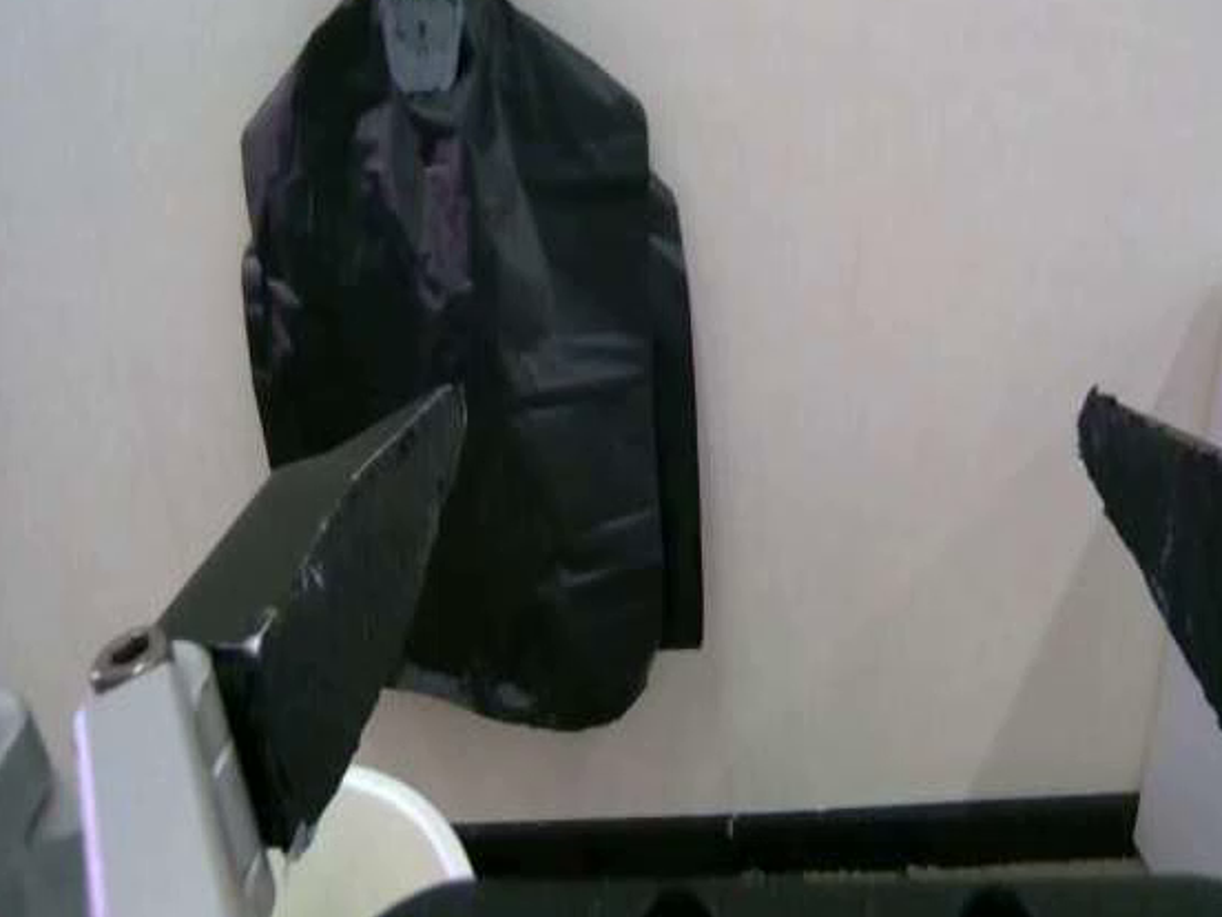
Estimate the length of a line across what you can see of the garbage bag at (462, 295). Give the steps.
True size ≈ 29.6 cm
Endpoints: (247, 309), (685, 281)
Size in pixels = sqrt((685 - 247)^2 + (309 - 281)^2) = 439 px
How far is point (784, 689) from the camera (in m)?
0.59
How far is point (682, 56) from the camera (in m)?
0.46
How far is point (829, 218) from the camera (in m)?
0.49
